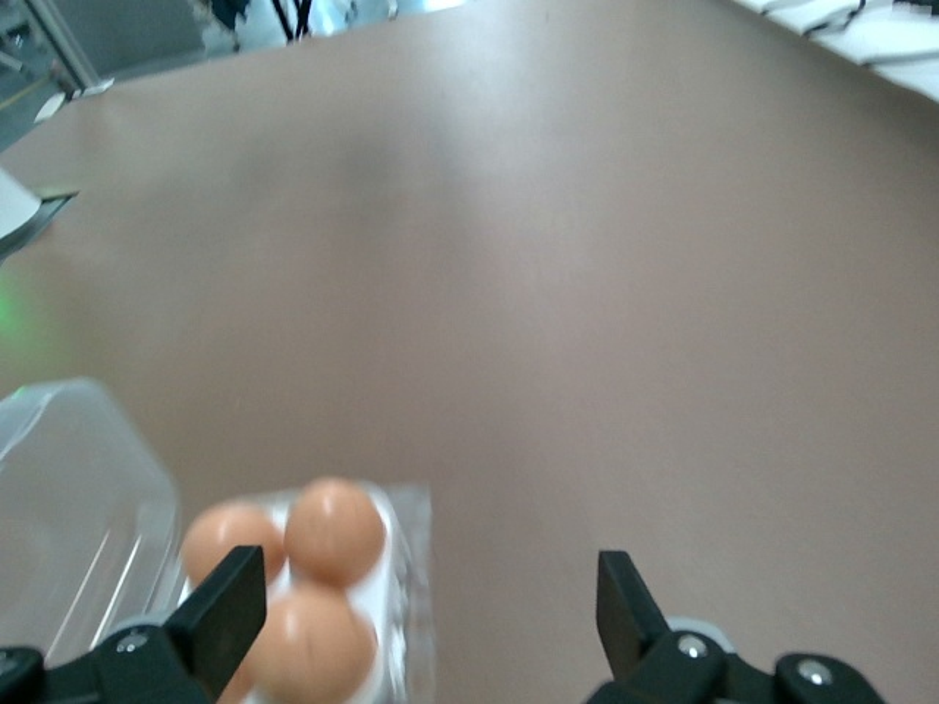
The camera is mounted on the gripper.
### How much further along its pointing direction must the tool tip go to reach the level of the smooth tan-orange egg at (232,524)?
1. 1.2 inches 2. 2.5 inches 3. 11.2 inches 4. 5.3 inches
2

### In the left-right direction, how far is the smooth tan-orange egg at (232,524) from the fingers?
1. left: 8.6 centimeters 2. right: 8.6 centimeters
1

